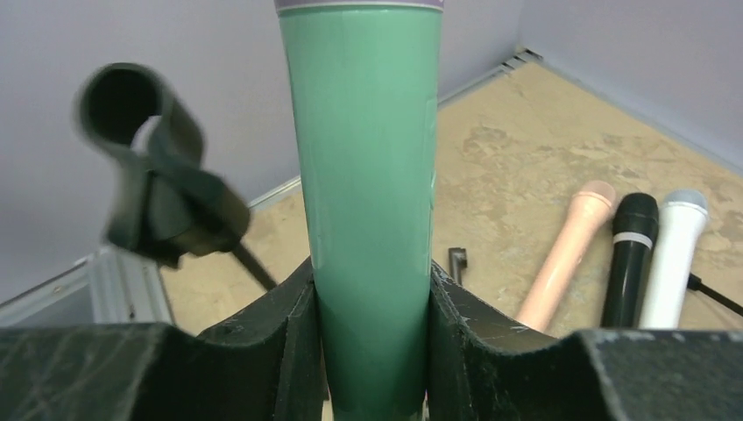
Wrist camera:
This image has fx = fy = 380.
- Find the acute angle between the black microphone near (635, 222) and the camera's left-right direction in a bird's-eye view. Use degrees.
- 67 degrees
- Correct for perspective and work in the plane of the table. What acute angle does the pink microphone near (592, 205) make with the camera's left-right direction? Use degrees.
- 50 degrees
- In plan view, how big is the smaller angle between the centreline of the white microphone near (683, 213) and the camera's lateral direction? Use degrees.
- 61 degrees
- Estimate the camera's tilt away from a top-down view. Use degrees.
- 37 degrees
